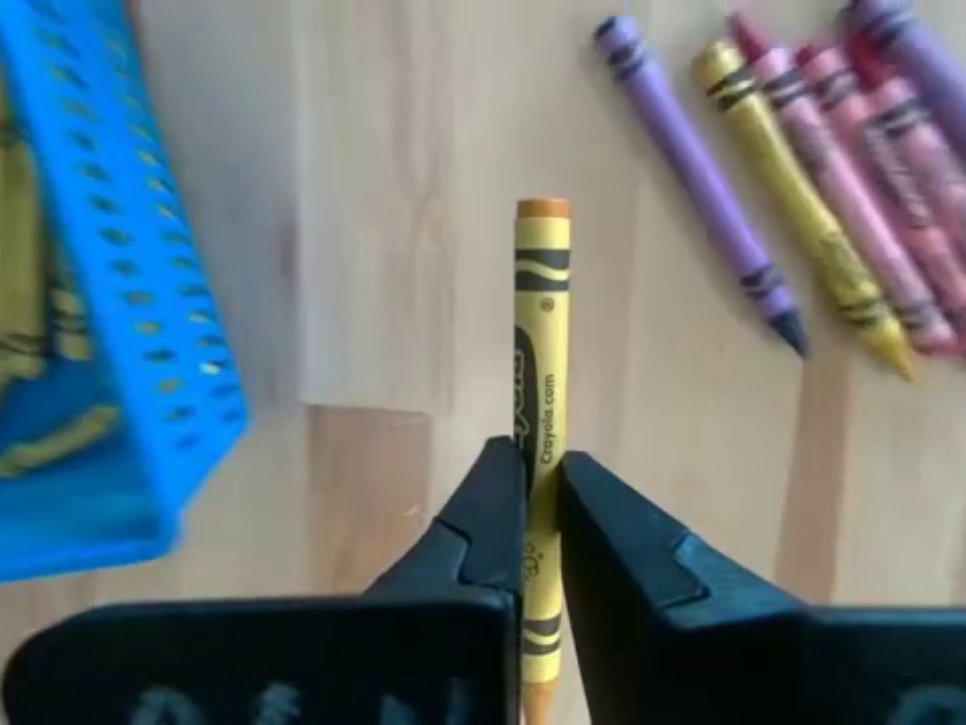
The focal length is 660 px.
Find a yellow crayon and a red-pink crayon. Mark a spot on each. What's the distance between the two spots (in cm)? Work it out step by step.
Yellow crayon: pixel (725, 73), depth ≈ 14.9 cm
Red-pink crayon: pixel (824, 61), depth ≈ 14.4 cm
Offset across the image ≈ 2.0 cm
Depth offset = 14.9 - 14.4 = 0.5 cm
Straight-line distance = sqrt(offset across the image^2 + depth offset^2) = sqrt(2.0^2 + 0.5^2) = 2.1 cm
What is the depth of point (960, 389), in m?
0.158
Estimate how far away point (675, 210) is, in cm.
16.1
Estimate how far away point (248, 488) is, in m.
0.199
